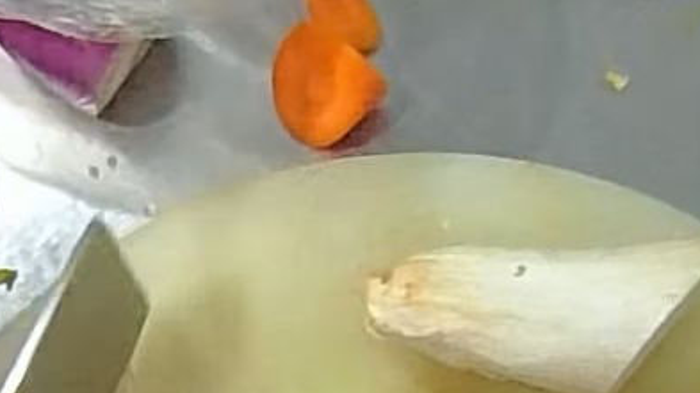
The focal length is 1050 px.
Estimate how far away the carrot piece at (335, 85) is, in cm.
43.9
